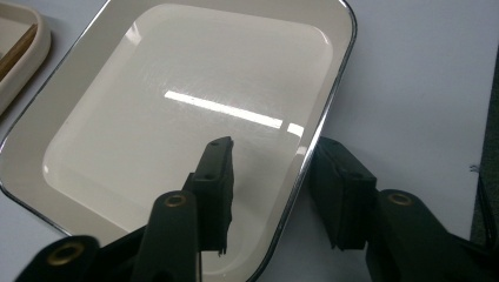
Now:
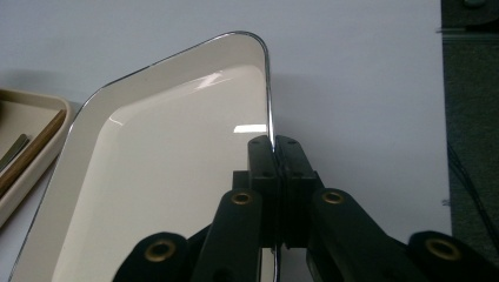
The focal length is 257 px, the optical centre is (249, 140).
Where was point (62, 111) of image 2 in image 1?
[35, 25]
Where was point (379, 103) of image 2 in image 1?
[413, 45]
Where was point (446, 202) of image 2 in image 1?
[475, 167]
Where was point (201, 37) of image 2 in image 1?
out of view
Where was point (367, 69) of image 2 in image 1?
[406, 0]
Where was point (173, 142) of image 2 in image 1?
[161, 73]
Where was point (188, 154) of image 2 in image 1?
[178, 88]
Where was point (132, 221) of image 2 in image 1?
[111, 157]
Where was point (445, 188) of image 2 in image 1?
[478, 153]
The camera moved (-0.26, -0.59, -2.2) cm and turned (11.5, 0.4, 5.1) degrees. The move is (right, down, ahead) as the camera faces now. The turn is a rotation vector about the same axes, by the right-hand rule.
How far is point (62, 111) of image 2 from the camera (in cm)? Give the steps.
Same point in image 1: (35, 25)
Lens distortion: small
Corrected for the turn = (35, 25) rotated by (-11.5, -0.4, -5.1) degrees = (38, 100)
Parallax in x = 38 - 62 = -24 px
Pixels from centre = 38 - 249 = -211 px
Depth = (focal length * move right - pixels from centre * move ahead) / parallax = (257 * (-0.26) - (-211) * (-2.2)) / (-24) = (-66.82 - 464.2) / (-24) = -531.02 / (-24) = 22.1 cm
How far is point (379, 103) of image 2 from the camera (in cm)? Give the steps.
Same point in image 1: (413, 45)
Lens distortion: small
Corrected for the turn = (413, 45) rotated by (-11.5, -0.4, -5.1) degrees = (395, 87)
Parallax in x = 395 - 379 = 16 px
Pixels from centre = 395 - 249 = 146 px
Depth = (focal length * move right - pixels from centre * move ahead) / parallax = (257 * (-0.26) - 146 * (-2.2)) / 16 = (-66.82 - (-321.2)) / 16 = 254.38 / 16 = 15.9 cm
